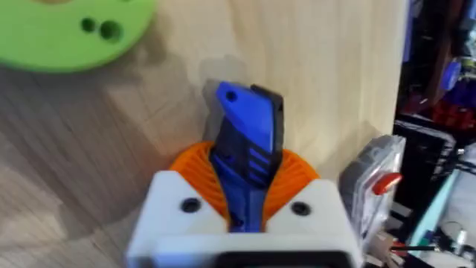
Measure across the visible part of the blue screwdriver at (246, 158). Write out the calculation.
Physical size: about 4.7 cm
Edge pixels: (210, 155), (281, 161)
Size in the image = sqrt((281 - 210)^2 + (161 - 155)^2) = 71 px
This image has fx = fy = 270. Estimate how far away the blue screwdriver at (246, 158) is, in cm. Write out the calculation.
Depth = focal length * physical size / size in the image = 270 * 4.7 / 71 = 17.9 cm
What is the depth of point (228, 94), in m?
0.17
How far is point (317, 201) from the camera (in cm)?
13.0
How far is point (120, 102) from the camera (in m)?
0.14
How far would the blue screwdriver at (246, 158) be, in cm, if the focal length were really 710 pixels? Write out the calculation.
Depth = focal length * physical size / size in the image = 710 * 4.7 / 71 = 47.0 cm
